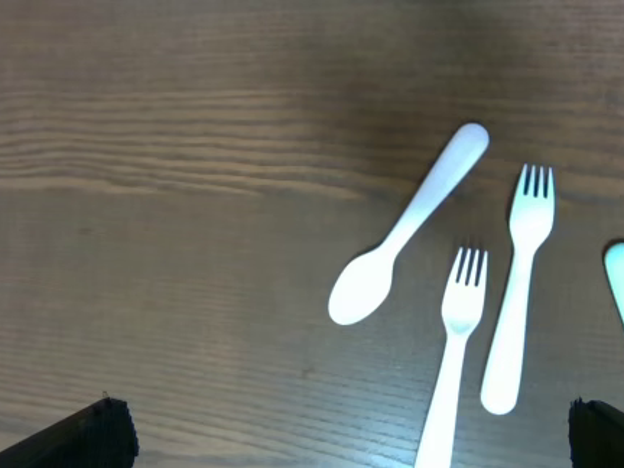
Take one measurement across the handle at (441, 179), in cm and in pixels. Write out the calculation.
True size ≈ 10.4 cm
Opposite edges: (388, 251), (482, 126)
Size in pixels = √((482 − 388)² + (251 − 126)²) = 156 px
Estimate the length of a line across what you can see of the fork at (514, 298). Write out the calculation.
True size ≈ 16.0 cm
Opposite edges: (492, 412), (541, 166)
Size in pixels = √((541 − 492)² + (412 − 166)²) = 251 px
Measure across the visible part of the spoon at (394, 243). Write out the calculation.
True size ≈ 16.2 cm
Opposite edges: (336, 321), (482, 127)
Size in pixels = √((482 − 336)² + (321 − 127)²) = 243 px
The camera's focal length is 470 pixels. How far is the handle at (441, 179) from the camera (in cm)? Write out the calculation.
Distance from the camera = focal length × true size ÷ size in pixels = 470 × 10.4 ÷ 156 = 31.3 cm
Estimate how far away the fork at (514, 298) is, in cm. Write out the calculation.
Distance from the camera = focal length × true size ÷ size in pixels = 470 × 16.0 ÷ 251 = 30.0 cm
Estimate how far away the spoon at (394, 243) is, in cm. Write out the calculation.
Distance from the camera = focal length × true size ÷ size in pixels = 470 × 16.2 ÷ 243 = 31.3 cm
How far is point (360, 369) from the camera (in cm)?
31.5
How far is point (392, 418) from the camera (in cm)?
30.8
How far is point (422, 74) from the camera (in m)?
0.325
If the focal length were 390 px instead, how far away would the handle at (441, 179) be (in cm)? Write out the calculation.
Distance from the camera = focal length × true size ÷ size in pixels = 390 × 10.4 ÷ 156 = 26.0 cm
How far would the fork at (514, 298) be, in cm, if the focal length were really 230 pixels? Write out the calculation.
Distance from the camera = focal length × true size ÷ size in pixels = 230 × 16.0 ÷ 251 = 14.7 cm
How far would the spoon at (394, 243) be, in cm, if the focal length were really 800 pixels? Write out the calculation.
Distance from the camera = focal length × true size ÷ size in pixels = 800 × 16.2 ÷ 243 = 53.3 cm
